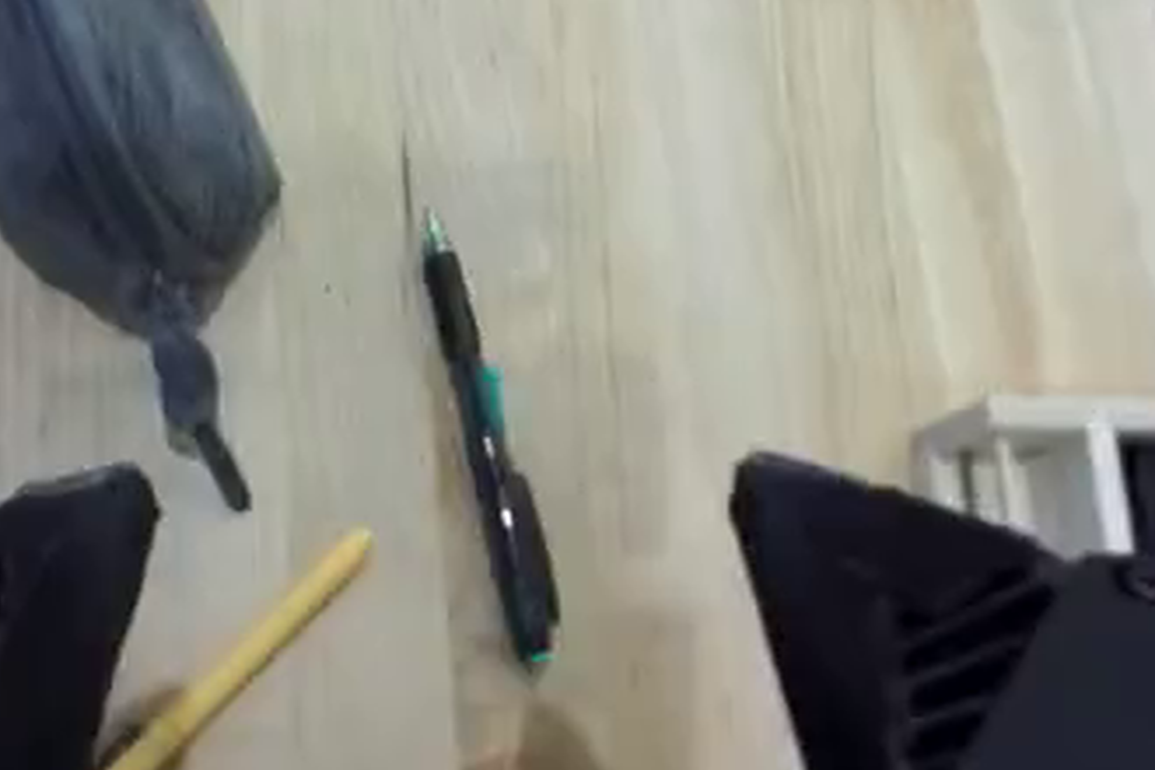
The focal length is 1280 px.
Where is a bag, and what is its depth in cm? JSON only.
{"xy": [75, 36], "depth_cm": 31.3}
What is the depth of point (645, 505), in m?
0.405
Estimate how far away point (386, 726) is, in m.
0.369
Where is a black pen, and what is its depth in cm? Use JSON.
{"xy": [491, 460], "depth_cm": 38.8}
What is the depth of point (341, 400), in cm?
39.2
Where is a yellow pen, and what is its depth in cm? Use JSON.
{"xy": [232, 666], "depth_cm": 35.7}
